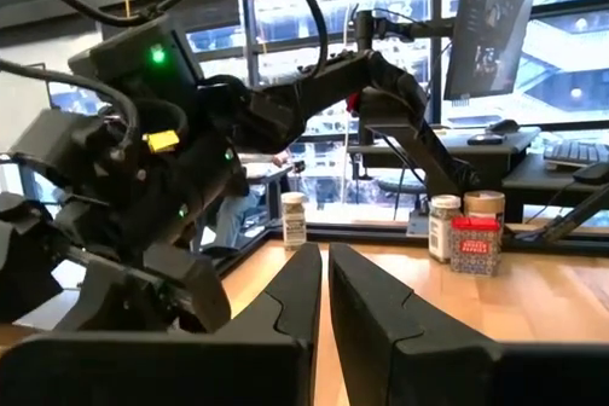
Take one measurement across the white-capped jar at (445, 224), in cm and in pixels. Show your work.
True size ≈ 11.2 cm
Edge pixels: (445, 195), (445, 262)
Size in pixels = 262 - 195 = 67 px
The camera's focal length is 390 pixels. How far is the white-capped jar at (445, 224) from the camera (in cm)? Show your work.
Distance = focal length × true size / size in pixels = 390 × 11.2 / 67 = 65.2 cm
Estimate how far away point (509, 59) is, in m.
1.253
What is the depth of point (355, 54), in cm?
45.5
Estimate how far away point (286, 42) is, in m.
3.328
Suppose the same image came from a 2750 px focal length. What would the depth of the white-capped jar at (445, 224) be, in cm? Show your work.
Distance = focal length × true size / size in pixels = 2750 × 11.2 / 67 = 459.7 cm
